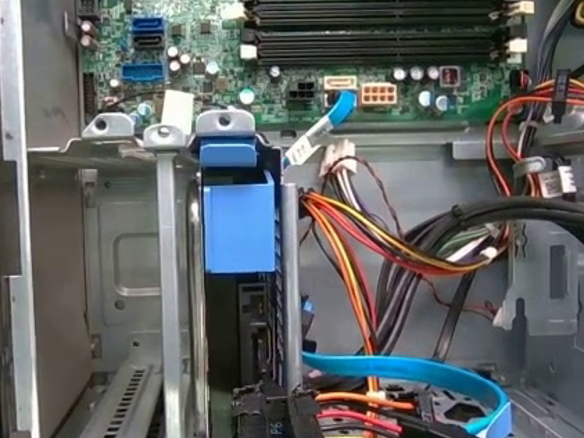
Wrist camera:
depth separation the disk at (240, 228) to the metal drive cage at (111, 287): 5.8 inches.
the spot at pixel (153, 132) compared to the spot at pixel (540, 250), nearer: The spot at pixel (153, 132).
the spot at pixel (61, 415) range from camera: 9.1 inches.
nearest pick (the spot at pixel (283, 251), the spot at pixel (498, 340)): The spot at pixel (283, 251).
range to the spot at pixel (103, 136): 6.1 inches.
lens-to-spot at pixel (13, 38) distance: 5.6 inches.
